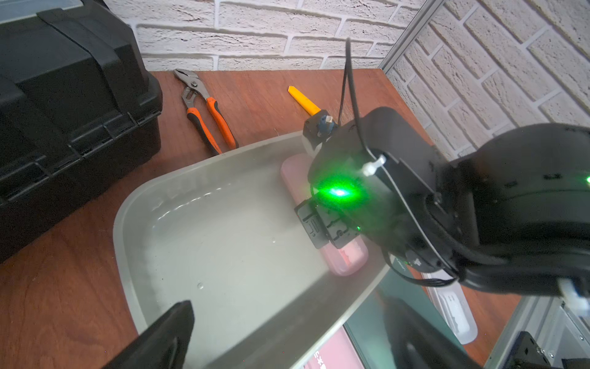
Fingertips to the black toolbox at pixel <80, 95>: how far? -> 23.6 cm from the fingertips.
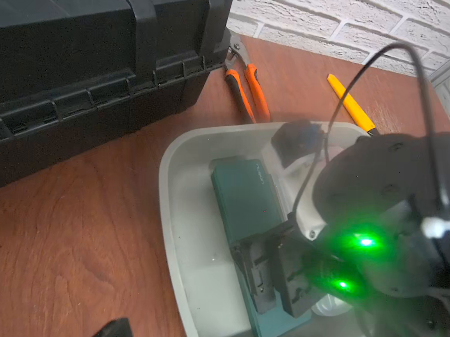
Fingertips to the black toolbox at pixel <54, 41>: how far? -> 20.0 cm from the fingertips.
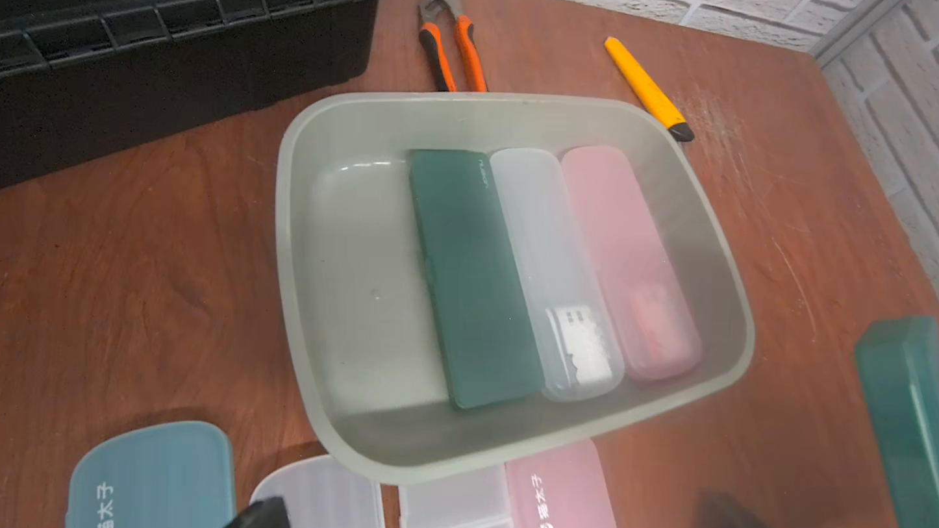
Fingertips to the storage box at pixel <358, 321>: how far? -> 24.6 cm from the fingertips.
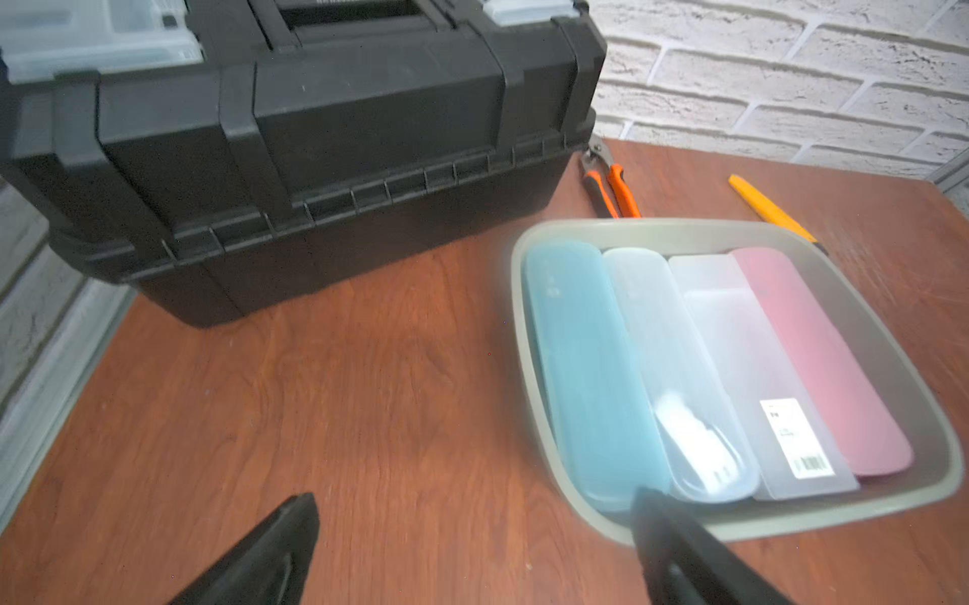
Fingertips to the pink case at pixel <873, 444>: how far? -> 39.9 cm from the fingertips.
